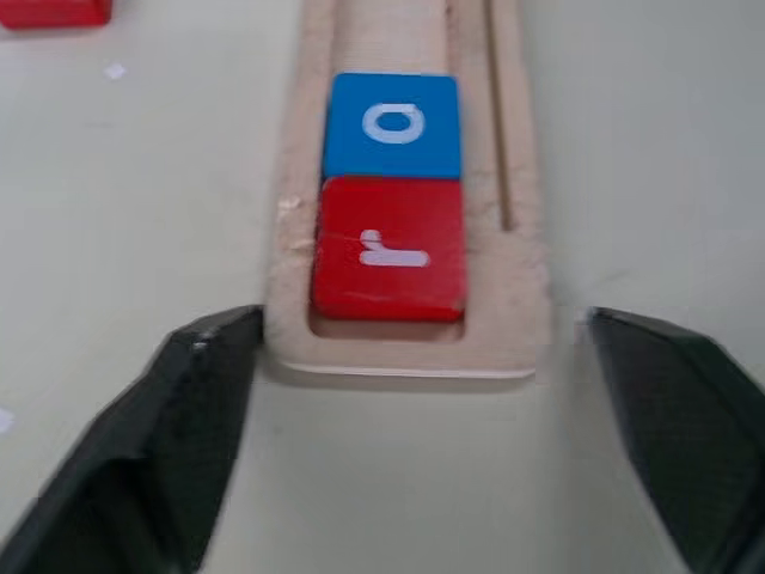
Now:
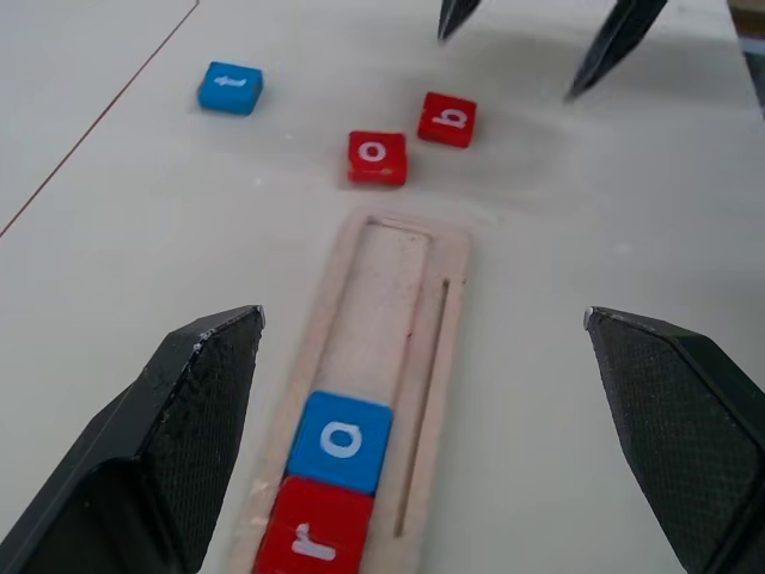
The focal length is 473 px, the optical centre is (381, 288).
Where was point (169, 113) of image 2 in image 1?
out of view
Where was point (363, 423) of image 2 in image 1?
[421, 101]
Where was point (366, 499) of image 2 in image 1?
[451, 185]
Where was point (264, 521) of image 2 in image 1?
[308, 242]
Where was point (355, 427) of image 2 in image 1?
[410, 106]
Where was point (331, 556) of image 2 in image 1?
[423, 260]
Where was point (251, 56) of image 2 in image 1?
out of view
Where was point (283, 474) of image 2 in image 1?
[320, 182]
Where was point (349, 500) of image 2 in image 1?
[428, 190]
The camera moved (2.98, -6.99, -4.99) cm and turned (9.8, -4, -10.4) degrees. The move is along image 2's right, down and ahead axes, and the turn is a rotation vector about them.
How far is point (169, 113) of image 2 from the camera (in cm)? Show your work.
Same point in image 1: out of view, so can't triangulate
Depth by eye ≈ 25.9 cm
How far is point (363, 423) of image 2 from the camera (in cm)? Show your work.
Same point in image 1: (421, 101)
Lens distortion: small
Without the rotation = (421, 101) rotated by (-9.8, 4, 10.4) degrees = (476, 200)
Shift in y = 200 - 423 = -223 px
Pixels from centre = 200 - 288 = -88 px
Depth = (focal length × move down - pixels from centre × move ahead) / shift = (473 × (-6.99) - (-88) × (-4.99)) / (-223) = (-3306.27 - 439.12) / (-223) = -3745.39 / (-223) = 16.8 cm
